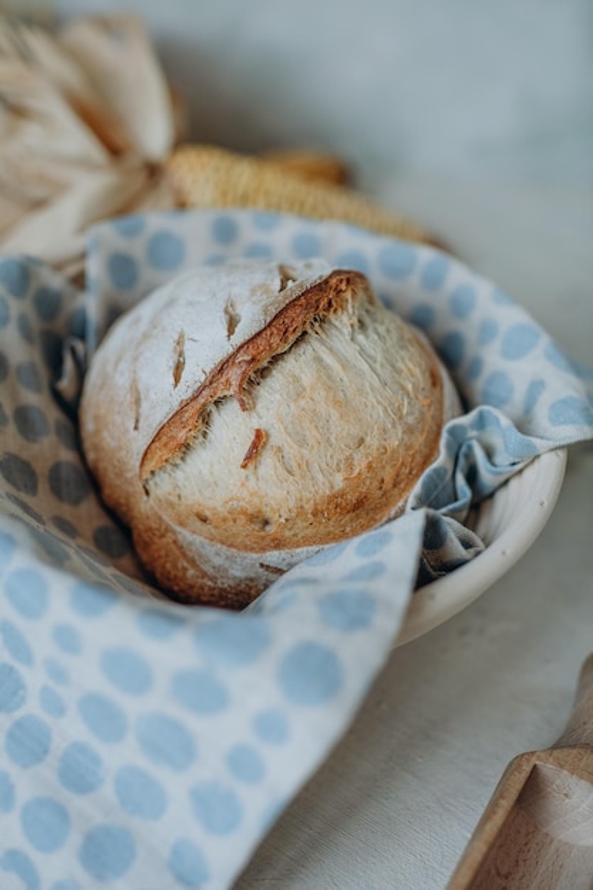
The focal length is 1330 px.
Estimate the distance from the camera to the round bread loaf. 67.1 centimetres
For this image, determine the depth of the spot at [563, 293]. 97.6 centimetres
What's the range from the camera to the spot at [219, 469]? 67.5 centimetres
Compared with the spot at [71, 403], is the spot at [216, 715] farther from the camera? nope
